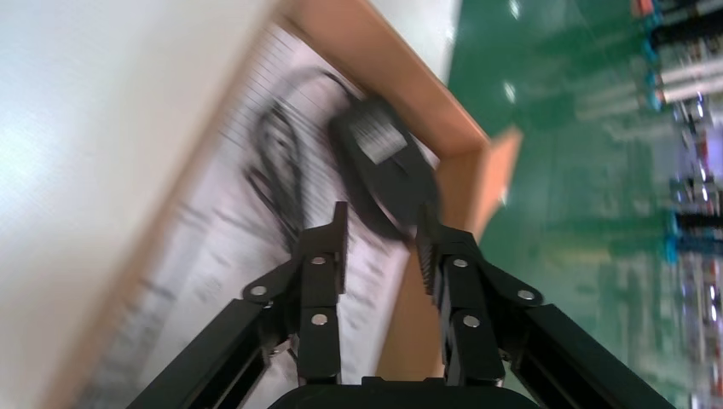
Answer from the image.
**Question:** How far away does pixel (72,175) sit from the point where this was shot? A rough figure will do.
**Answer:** I'd say 0.15 m.

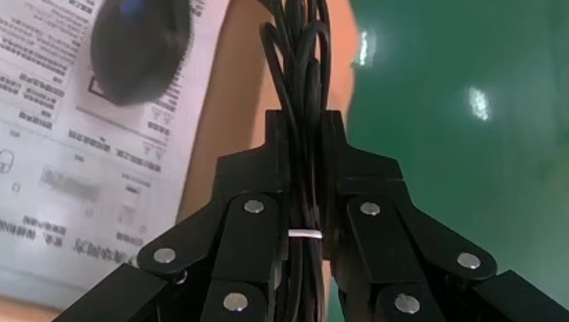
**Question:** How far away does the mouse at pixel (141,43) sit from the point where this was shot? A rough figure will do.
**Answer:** I'd say 0.31 m.

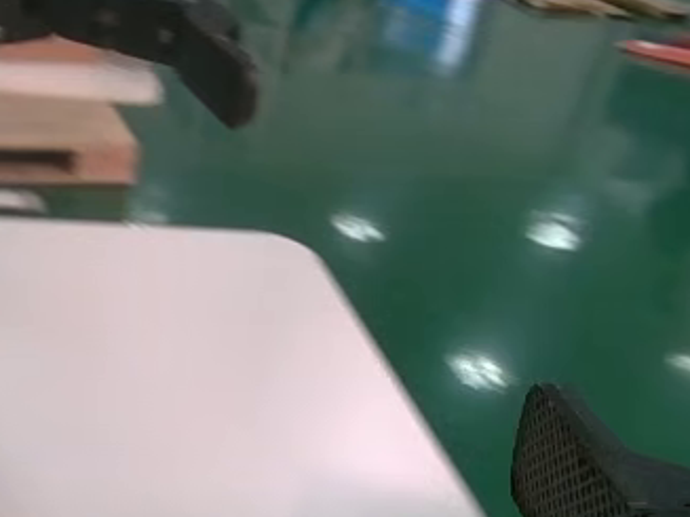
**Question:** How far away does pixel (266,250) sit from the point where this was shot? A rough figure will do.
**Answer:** I'd say 0.89 m.

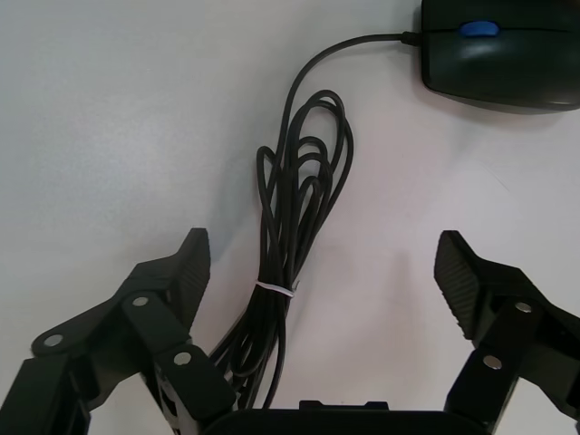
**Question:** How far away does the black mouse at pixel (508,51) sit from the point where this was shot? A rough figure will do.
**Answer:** I'd say 0.18 m.

